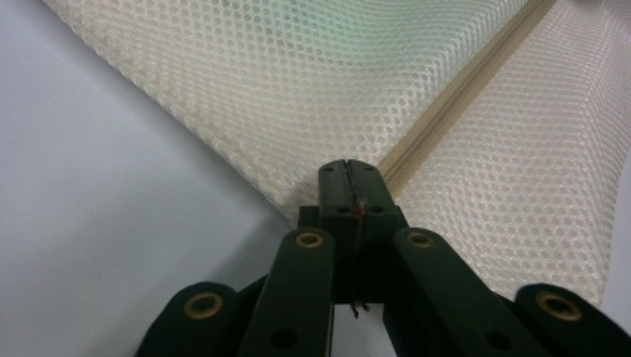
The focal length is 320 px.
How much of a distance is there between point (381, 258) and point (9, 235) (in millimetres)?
102

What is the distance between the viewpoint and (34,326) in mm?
82

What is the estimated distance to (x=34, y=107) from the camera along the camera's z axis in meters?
0.108

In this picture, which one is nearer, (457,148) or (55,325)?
(55,325)

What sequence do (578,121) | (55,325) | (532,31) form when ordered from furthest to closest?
1. (532,31)
2. (578,121)
3. (55,325)

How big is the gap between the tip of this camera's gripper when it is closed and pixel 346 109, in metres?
0.033

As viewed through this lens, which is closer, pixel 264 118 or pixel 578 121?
pixel 264 118

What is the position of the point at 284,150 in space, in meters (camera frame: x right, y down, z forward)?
(-0.010, -0.009, 0.103)

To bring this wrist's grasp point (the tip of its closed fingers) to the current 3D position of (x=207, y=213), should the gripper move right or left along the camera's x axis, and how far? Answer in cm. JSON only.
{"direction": "left", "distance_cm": 4.5}

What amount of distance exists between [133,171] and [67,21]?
0.065 m

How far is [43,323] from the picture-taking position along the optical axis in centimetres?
8.3

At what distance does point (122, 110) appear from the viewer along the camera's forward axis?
11.5cm

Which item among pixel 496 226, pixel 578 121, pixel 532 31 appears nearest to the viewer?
pixel 496 226

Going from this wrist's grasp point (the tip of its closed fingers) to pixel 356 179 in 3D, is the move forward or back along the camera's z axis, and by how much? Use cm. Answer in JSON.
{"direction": "back", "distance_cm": 2.6}

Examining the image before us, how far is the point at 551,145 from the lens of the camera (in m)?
0.140

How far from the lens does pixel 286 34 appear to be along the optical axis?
0.424 feet

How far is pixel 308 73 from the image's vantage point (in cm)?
12.7

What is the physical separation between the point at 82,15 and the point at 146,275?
0.327ft

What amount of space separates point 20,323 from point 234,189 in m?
0.063

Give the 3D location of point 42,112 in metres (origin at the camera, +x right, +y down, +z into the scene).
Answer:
(-0.092, -0.022, 0.108)

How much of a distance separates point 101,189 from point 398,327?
0.095 m

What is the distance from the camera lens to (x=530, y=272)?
103mm

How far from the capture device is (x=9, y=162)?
0.099m

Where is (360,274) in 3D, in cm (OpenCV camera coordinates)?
(1.1, 2.3, 7.7)

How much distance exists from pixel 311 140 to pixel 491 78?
110 millimetres

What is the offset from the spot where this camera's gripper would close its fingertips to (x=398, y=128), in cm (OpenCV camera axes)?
(2.0, -2.5, 0.2)

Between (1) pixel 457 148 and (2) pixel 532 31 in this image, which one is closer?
(1) pixel 457 148
